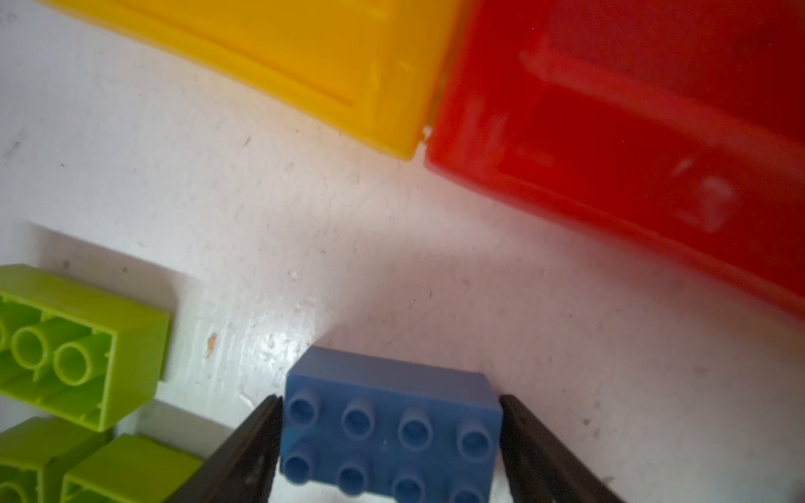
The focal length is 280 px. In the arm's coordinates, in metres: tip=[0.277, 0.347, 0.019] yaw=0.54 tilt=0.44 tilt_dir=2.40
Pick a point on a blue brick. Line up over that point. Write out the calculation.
Blue brick: at (392, 426)
Where the gripper would land: (384, 410)
Offset right in the image ≈ 0.004 m
Offset up in the image ≈ 0.002 m
Image right, in the arm's axes = (cos(yaw), sin(yaw)) = (cos(0.54), sin(0.54)) = (0.858, 0.514)
Image up, in the arm's axes = (-sin(yaw), cos(yaw)) = (-0.514, 0.858)
Move = offset right · image right + offset up · image up = 0.004 · (0.858, 0.514) + 0.002 · (-0.514, 0.858) = (0.002, 0.004) m
Goal = tip + move = (0.277, 0.347) + (0.002, 0.004) = (0.279, 0.351) m
Distance to move = √(0.002² + 0.004²) = 0.004 m
Lined up to begin with (within 0.02 m)? 0.004 < 0.02, so yes
